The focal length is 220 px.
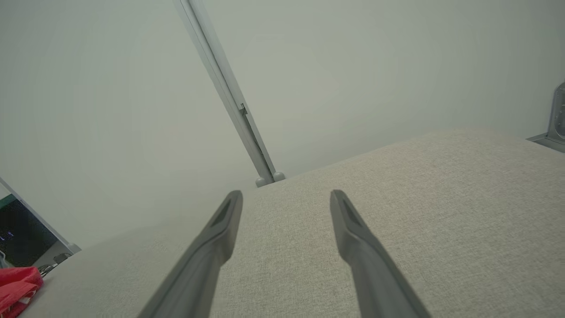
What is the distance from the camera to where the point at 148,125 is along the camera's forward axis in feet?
2.360

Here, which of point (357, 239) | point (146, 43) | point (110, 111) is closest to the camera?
point (357, 239)

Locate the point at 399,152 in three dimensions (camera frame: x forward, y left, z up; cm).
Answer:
(39.4, -21.5, 4.6)

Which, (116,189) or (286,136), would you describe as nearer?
(286,136)

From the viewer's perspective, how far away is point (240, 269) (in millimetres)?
272

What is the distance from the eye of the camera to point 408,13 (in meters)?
0.552

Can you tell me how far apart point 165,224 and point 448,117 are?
874 mm

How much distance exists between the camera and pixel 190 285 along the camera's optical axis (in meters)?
0.061

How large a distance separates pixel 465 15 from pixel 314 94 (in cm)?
44.7

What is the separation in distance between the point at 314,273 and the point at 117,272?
1.179 ft

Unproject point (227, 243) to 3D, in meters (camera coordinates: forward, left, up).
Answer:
(0.081, 0.020, -0.025)

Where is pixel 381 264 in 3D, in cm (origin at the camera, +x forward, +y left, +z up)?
(7.0, -3.3, -2.9)

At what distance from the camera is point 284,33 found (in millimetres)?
585

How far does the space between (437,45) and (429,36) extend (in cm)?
3.5

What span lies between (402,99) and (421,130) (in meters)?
0.132

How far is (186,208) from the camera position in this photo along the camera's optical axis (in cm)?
88.3

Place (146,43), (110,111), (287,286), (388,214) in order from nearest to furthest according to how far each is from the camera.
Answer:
(287,286)
(388,214)
(146,43)
(110,111)

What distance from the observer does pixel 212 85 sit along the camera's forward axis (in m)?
0.659

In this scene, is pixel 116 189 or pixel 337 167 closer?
pixel 337 167

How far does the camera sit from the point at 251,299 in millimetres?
231

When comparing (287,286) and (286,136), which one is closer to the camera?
(287,286)

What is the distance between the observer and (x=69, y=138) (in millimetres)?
739

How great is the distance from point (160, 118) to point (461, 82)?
94.4 cm
